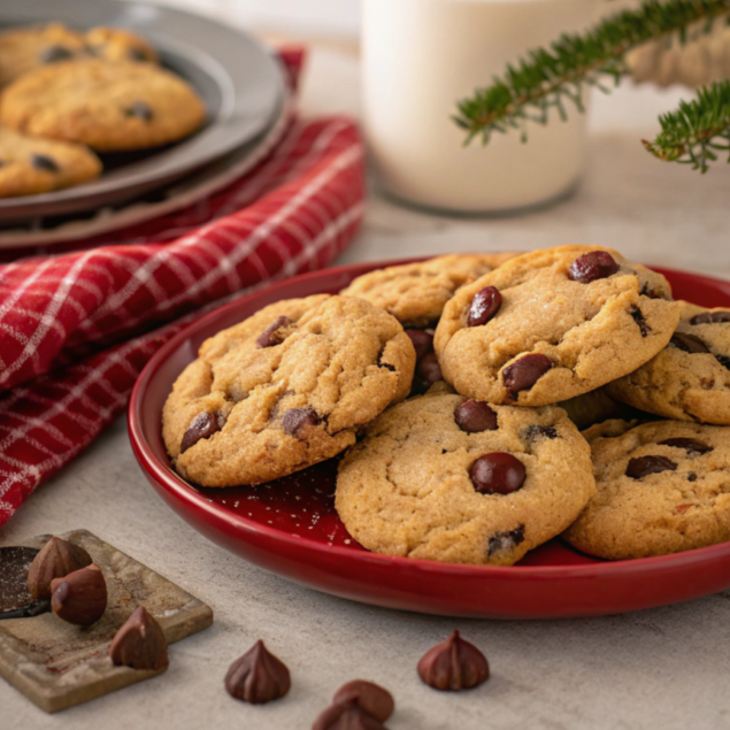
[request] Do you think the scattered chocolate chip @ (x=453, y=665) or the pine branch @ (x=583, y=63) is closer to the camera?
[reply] The scattered chocolate chip
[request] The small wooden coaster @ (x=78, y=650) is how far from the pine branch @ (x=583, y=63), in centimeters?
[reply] 29.9 cm
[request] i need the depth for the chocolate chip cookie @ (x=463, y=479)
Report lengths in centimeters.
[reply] 46.6 cm
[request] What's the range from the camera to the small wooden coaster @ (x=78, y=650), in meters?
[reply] 0.451 m
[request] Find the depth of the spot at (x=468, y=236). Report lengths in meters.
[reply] 0.735 m
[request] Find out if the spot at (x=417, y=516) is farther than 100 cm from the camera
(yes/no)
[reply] No
